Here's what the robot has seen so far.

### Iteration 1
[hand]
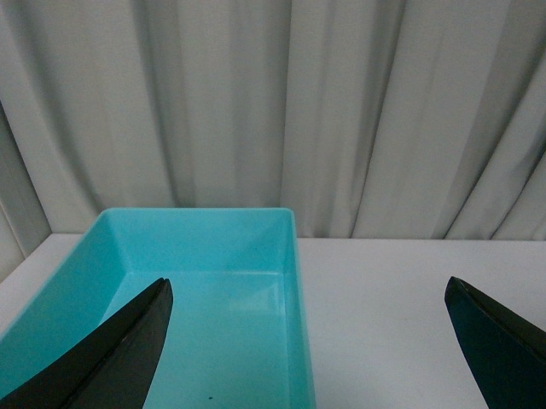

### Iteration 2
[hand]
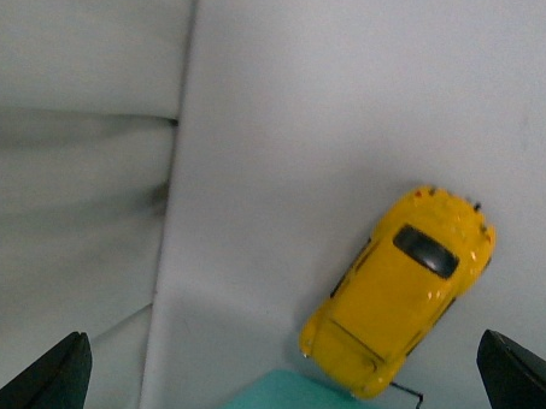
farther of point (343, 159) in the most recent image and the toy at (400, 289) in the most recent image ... point (343, 159) in the most recent image
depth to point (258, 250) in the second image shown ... 10.5 in
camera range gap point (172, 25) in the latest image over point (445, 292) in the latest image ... 2.0 in
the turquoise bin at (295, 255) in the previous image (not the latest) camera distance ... 13.7 in
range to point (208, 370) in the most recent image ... 11.4 in
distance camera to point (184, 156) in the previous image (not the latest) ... 19.1 in
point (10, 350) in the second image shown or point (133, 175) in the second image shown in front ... point (10, 350) in the second image shown
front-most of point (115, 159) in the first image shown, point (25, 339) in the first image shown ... point (25, 339) in the first image shown
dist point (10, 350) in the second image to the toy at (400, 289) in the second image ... 6.5 in
